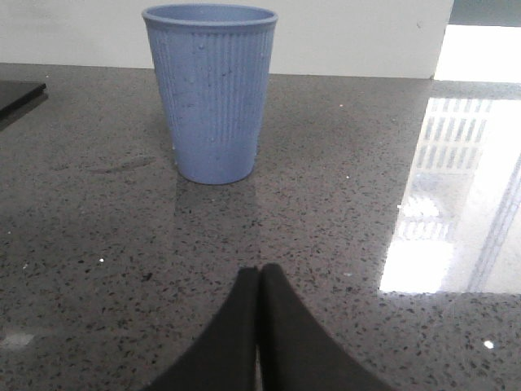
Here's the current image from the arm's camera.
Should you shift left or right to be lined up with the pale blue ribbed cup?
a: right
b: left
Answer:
b: left
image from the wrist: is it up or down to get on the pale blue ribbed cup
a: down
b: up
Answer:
b: up
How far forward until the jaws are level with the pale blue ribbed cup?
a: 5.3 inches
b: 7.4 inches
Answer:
a: 5.3 inches
